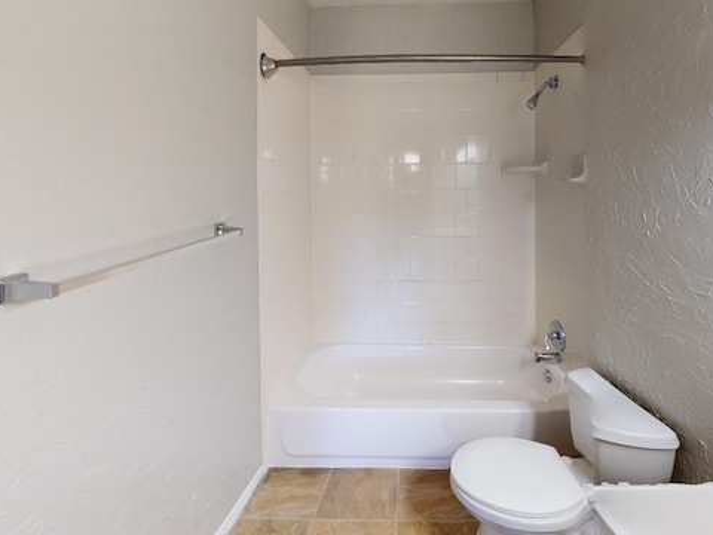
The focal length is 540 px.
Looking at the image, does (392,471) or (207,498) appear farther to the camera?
(392,471)

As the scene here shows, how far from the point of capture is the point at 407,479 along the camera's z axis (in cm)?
230

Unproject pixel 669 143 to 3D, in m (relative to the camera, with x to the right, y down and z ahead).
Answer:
(0.92, -0.36, 1.53)

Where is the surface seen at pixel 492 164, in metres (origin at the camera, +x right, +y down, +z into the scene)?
(0.80, -0.61, 3.14)

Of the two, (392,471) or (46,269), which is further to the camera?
(392,471)

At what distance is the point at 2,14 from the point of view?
953 millimetres

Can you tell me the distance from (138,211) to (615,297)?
5.17 feet

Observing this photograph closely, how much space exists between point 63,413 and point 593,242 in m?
1.86

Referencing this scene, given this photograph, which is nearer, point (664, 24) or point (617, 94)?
point (664, 24)

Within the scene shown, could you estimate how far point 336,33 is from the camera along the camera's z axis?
3.19 meters

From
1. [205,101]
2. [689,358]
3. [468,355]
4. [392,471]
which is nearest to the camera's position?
[689,358]

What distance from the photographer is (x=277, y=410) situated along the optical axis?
7.89 feet

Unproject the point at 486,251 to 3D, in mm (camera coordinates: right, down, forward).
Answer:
(777, -93, 3194)

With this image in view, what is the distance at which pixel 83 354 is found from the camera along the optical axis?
46.1 inches

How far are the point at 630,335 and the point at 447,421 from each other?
2.81 feet

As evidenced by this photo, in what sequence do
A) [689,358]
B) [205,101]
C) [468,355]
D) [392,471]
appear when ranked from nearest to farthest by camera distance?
[689,358] → [205,101] → [392,471] → [468,355]

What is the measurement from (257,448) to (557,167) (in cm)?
188

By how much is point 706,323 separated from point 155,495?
4.96 feet

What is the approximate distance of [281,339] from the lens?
8.60 ft

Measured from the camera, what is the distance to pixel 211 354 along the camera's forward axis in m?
1.81

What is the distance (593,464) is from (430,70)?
2.33 m

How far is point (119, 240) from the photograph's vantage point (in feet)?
4.26

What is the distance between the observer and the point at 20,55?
993 millimetres
